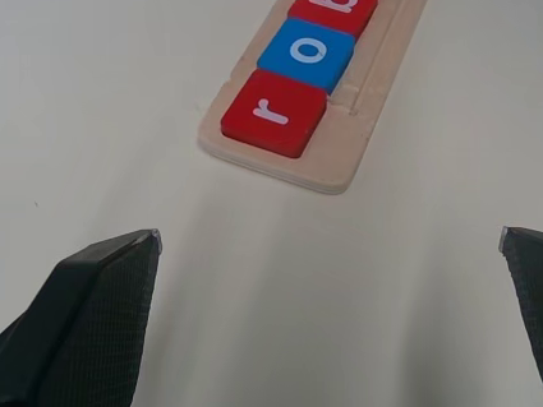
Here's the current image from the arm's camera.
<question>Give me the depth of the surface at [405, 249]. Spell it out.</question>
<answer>seventeen centimetres</answer>
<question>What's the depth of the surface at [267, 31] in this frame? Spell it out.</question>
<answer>twenty-two centimetres</answer>
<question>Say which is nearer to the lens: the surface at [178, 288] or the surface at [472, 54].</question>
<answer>the surface at [178, 288]</answer>
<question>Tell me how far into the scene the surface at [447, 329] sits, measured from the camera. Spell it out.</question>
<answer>sixteen centimetres</answer>
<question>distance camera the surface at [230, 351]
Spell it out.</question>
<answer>sixteen centimetres</answer>
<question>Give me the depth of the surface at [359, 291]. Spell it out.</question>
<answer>seventeen centimetres</answer>
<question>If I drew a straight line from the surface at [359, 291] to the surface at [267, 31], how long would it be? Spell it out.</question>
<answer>twelve centimetres</answer>
